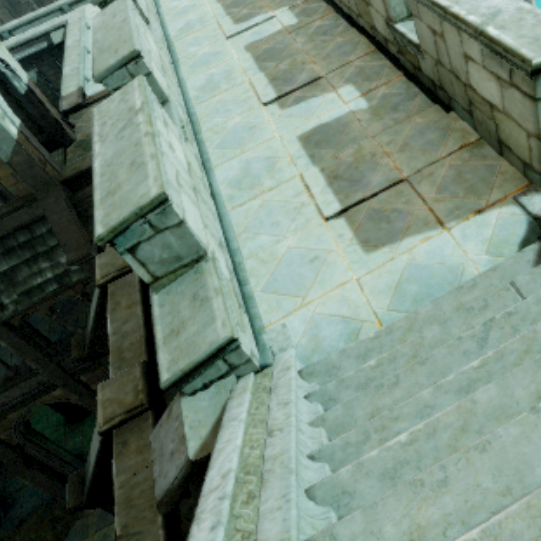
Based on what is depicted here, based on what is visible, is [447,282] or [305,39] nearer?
[447,282]

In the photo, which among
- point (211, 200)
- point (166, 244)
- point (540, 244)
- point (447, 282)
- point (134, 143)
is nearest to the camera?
point (540, 244)

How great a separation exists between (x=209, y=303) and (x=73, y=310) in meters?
18.7

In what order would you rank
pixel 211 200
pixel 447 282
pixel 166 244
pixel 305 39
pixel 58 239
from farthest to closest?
pixel 58 239, pixel 305 39, pixel 211 200, pixel 166 244, pixel 447 282

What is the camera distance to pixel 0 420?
2093 cm

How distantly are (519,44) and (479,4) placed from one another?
897 mm

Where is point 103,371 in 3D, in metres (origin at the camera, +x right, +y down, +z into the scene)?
(-5.29, 3.12, 20.71)

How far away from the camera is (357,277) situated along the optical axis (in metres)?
4.94

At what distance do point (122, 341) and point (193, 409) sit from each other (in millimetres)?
7421

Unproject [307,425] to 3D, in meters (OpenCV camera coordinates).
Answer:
(0.25, 0.90, 3.58)

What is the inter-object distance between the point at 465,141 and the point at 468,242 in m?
1.31

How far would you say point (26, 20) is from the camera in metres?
30.7

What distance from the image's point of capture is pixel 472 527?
7.20 ft

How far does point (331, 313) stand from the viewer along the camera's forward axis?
188 inches

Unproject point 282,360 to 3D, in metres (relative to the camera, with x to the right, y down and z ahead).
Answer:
(0.13, 0.67, 4.53)

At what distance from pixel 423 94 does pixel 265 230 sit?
247cm

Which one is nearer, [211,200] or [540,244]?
[540,244]

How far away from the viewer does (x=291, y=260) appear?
5354 millimetres

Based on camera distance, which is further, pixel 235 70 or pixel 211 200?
pixel 235 70

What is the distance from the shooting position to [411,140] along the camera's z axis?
569cm

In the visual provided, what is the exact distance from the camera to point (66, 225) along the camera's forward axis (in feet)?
55.1

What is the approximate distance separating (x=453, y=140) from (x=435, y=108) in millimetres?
626

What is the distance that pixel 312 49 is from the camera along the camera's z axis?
780cm
